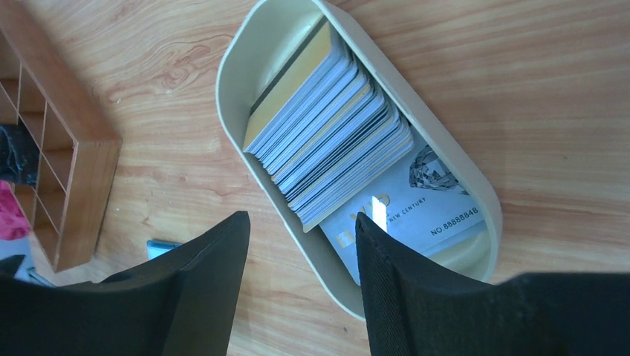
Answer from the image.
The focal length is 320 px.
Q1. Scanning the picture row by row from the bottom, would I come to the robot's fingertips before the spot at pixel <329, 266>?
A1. No.

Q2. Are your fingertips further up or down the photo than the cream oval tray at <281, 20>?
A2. The fingertips are further down in the photo.

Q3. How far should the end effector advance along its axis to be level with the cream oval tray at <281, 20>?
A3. It's 11.7 cm.

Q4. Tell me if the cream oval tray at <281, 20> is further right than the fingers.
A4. no

